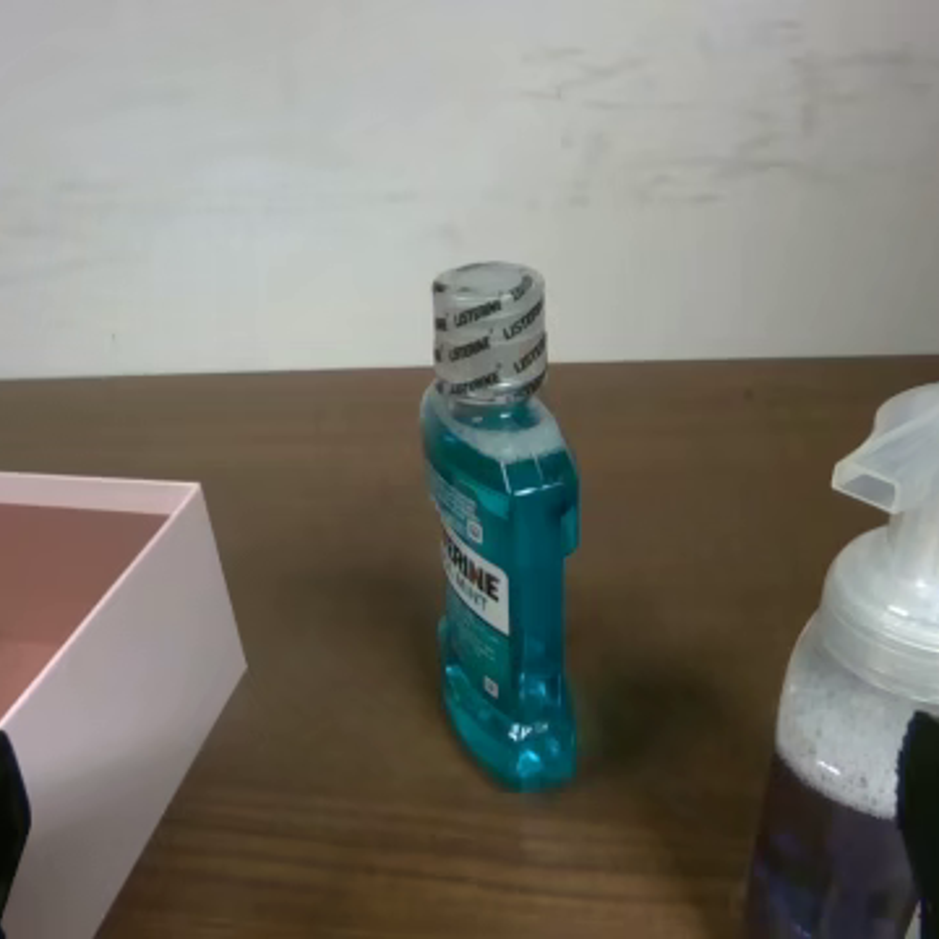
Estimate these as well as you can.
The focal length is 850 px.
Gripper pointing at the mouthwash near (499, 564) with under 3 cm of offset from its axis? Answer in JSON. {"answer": false}
